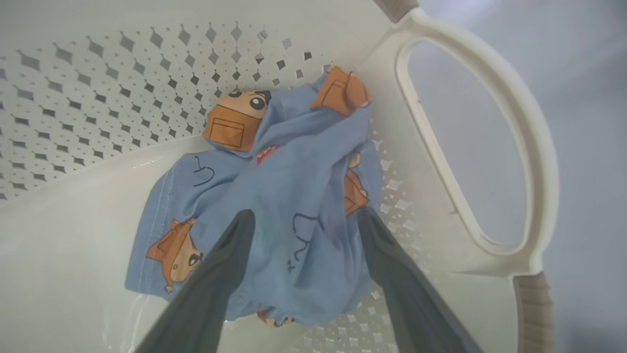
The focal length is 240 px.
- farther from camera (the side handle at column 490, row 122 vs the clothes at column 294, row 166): the side handle
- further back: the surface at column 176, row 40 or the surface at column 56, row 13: the surface at column 176, row 40
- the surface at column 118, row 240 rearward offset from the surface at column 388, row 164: 6.6 centimetres
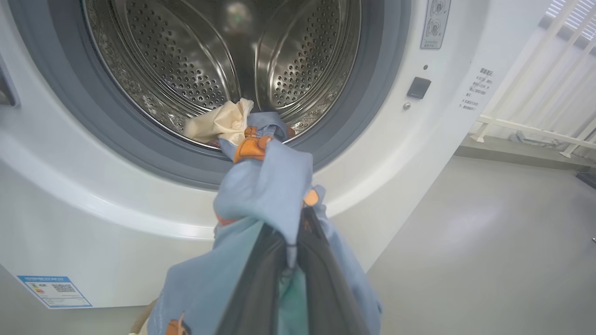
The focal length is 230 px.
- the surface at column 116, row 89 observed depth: 27.6 centimetres
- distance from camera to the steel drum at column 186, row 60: 51.5 centimetres
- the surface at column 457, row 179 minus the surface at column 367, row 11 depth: 88.8 centimetres
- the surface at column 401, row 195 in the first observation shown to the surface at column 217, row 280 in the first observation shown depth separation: 5.1 centimetres
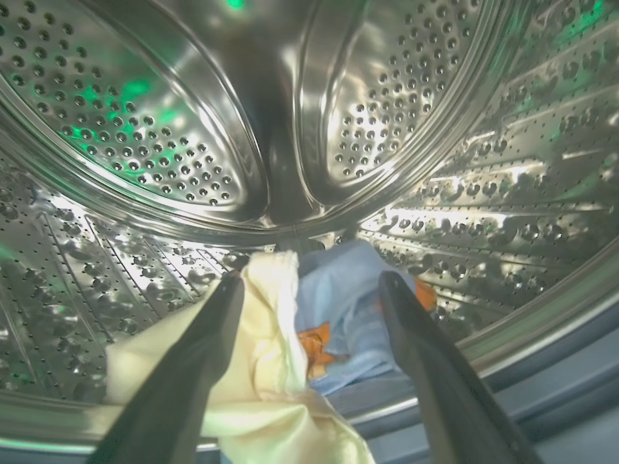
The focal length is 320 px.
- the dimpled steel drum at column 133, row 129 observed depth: 32.7 centimetres
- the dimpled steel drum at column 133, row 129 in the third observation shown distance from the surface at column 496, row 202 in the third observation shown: 36.6 centimetres
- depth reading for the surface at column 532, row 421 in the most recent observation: 11.1 centimetres
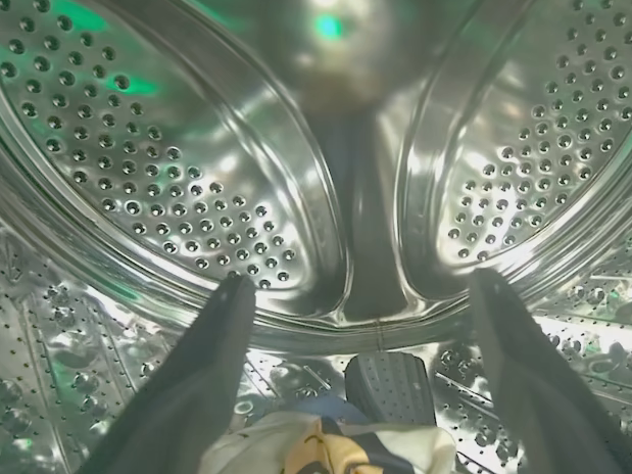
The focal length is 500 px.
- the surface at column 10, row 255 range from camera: 34.1 centimetres
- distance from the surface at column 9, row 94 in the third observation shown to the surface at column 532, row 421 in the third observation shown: 44.3 centimetres
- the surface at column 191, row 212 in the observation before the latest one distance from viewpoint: 38.7 centimetres
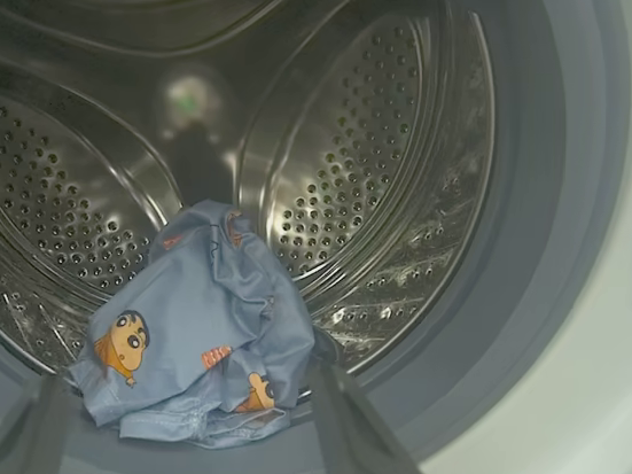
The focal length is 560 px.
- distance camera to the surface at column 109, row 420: 31.2 centimetres
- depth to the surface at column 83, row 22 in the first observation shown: 9.7 centimetres
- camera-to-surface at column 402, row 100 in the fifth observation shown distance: 62.5 centimetres
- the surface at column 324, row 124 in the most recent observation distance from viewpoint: 61.7 centimetres
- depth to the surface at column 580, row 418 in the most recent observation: 31.7 centimetres
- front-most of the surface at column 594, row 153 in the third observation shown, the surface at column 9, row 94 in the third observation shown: the surface at column 594, row 153 in the third observation shown
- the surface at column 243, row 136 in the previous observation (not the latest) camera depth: 35.2 centimetres
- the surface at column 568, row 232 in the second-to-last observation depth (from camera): 38.7 centimetres
